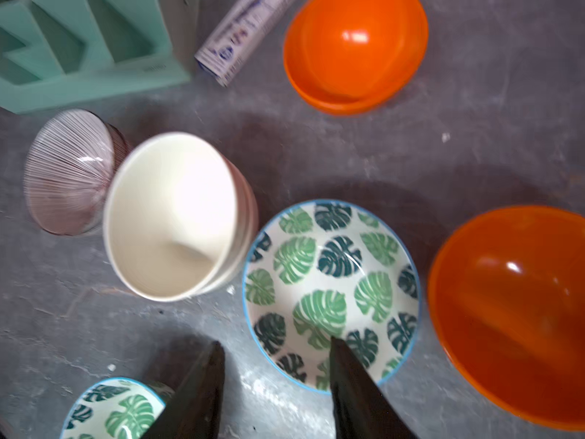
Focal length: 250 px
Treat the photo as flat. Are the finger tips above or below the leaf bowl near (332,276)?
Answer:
The finger tips appear below the leaf bowl near (332,276) in the photo.
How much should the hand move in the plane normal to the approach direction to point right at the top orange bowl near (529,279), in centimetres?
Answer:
You'd move 18.2 centimetres to the right and 2.9 centimetres down.
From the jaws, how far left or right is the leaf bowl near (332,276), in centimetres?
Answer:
It's 5.0 centimetres to the right.
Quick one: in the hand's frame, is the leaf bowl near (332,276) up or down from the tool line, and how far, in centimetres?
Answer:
The gripper's vertical error to the leaf bowl near (332,276), expressed in its own frame, is 5.3 centimetres down.
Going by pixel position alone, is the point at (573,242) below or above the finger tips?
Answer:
In the picture, the point at (573,242) is above the finger tips.
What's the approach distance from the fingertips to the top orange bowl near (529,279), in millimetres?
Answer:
Close to 77 millimetres.
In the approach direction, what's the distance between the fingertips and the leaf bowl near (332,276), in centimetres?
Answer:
About 10.8 centimetres, forward only.
